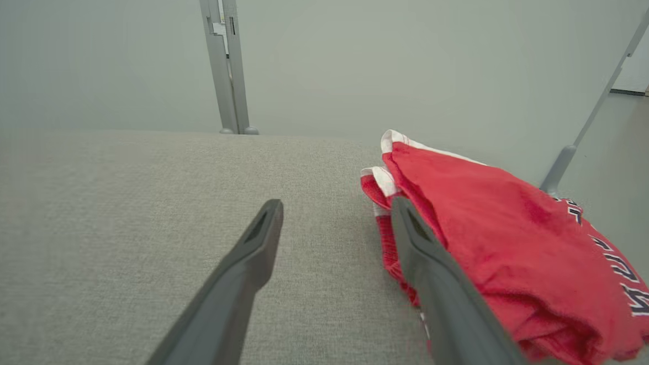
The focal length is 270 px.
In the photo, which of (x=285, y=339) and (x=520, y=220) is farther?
(x=520, y=220)

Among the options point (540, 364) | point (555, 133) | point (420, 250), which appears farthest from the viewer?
point (555, 133)

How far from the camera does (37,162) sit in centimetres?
31.7

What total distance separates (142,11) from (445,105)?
0.759 meters

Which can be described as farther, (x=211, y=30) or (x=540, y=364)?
(x=211, y=30)

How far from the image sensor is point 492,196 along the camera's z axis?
206 millimetres

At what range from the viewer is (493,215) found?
188 mm

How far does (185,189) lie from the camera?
0.285 metres

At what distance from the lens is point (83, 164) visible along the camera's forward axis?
0.315m

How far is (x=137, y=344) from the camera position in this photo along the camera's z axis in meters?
0.162

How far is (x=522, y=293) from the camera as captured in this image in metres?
0.142

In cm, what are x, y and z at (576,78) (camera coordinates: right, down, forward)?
(66.0, -27.4, 68.2)

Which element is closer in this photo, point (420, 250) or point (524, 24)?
point (420, 250)

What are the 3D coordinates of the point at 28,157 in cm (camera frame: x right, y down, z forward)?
(-37.5, -3.2, 32.8)

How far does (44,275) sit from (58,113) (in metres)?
0.770

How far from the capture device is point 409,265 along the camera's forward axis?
3.35 inches

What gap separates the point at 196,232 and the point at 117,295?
0.070 m

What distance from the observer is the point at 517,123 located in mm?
754

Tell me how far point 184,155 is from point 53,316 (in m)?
0.217

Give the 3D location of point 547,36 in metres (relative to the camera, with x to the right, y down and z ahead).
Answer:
(0.537, -0.352, 0.631)

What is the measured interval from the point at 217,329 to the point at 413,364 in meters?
0.153

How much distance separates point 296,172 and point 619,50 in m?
0.897

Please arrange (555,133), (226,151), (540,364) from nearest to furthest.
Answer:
(540,364), (226,151), (555,133)
